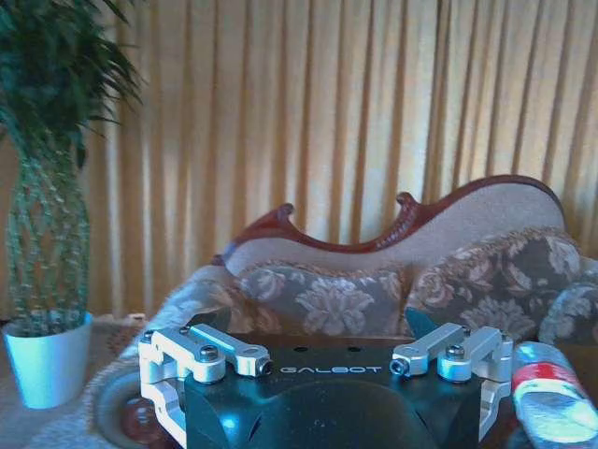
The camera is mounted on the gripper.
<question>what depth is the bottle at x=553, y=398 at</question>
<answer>Its depth is about 36.4 centimeters.</answer>
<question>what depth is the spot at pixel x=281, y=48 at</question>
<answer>Its depth is about 211.0 centimeters.</answer>
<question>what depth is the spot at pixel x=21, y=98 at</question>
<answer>Its depth is about 137.9 centimeters.</answer>
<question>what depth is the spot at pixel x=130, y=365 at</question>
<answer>Its depth is about 85.9 centimeters.</answer>
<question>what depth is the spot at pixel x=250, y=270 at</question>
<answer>Its depth is about 150.9 centimeters.</answer>
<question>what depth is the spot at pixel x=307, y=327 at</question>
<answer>Its depth is about 145.6 centimeters.</answer>
